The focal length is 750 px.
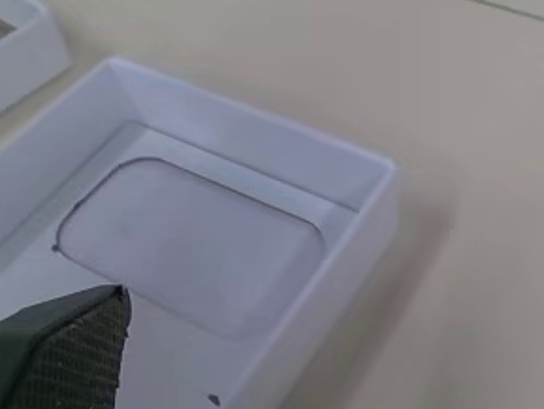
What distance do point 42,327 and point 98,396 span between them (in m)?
0.01

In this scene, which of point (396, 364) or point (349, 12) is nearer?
point (396, 364)

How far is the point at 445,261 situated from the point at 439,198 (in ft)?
0.08

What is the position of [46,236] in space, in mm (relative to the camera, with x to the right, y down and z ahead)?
(-73, 11, 247)

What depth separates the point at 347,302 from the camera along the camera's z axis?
20.8cm

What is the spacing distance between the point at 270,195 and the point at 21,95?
11.5cm

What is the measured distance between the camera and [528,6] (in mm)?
283

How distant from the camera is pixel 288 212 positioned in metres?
0.24

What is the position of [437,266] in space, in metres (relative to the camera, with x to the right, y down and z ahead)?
(0.049, 0.018, 0.215)

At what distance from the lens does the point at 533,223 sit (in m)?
0.22

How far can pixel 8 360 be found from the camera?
7.3 centimetres

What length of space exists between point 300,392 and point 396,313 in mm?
36

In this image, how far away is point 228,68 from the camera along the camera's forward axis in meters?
0.29

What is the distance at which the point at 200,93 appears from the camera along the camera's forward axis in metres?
0.24

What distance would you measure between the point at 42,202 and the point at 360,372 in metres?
0.12

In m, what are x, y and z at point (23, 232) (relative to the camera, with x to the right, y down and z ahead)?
(-0.081, 0.010, 0.248)

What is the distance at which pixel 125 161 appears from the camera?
265 millimetres

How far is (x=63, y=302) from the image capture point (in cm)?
9.8

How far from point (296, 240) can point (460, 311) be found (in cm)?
5.6
